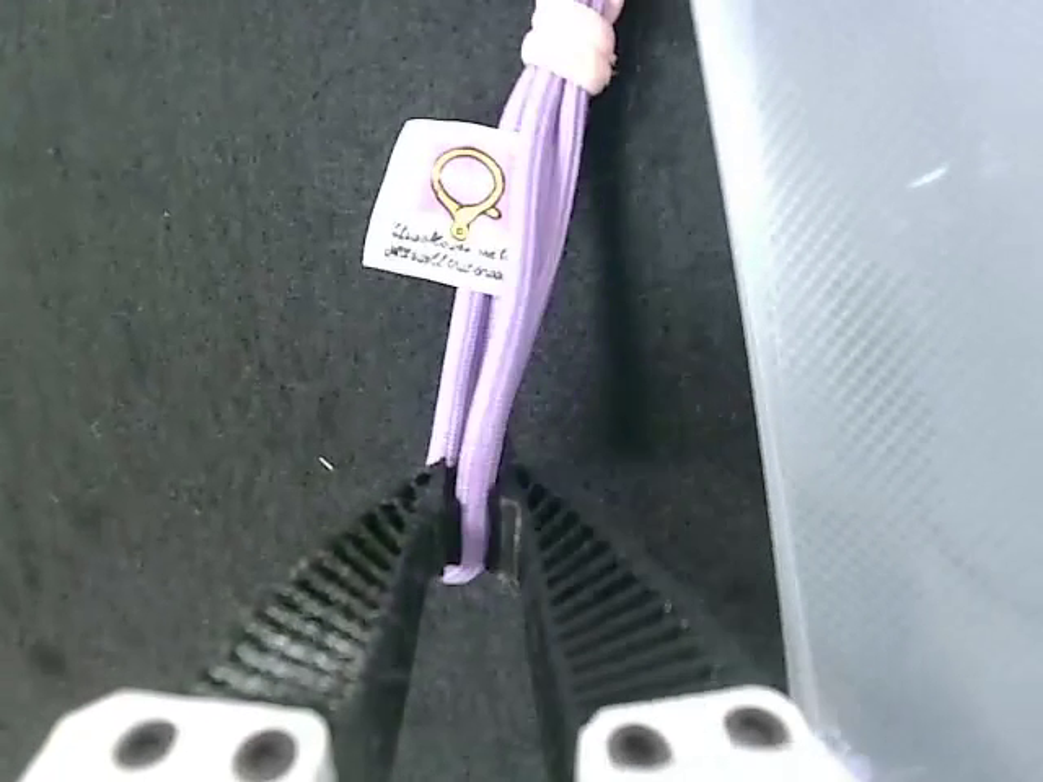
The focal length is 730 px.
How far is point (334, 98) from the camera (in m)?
0.169
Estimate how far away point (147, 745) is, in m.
0.076
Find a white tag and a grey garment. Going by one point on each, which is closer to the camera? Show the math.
White tag: pixel (440, 220), depth ≈ 13.1 cm
Grey garment: pixel (204, 346), depth ≈ 18.6 cm
Depths: 13.1 < 18.6
Closer: white tag
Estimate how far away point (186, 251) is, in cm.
18.6
